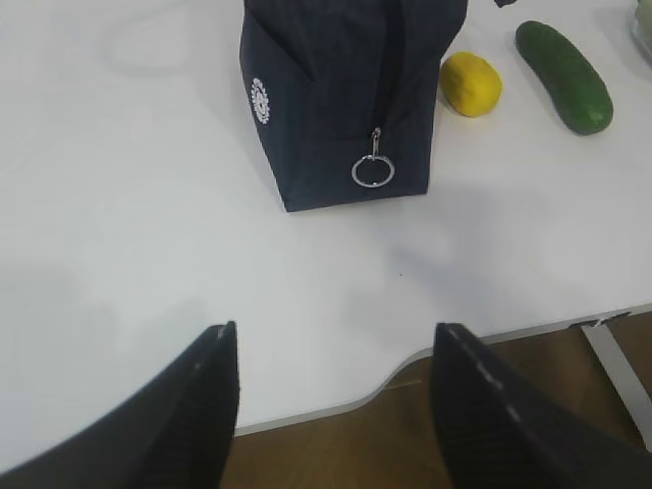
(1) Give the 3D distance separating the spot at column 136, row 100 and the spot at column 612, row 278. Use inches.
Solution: ~16.0 in
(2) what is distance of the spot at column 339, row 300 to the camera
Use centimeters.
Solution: ~33.3 cm
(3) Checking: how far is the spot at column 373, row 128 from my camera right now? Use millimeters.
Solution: ~312 mm
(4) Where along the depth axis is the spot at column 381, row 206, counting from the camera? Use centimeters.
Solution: ~38.4 cm
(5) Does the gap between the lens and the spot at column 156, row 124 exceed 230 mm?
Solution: yes
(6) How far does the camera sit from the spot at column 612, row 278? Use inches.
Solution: ~14.0 in
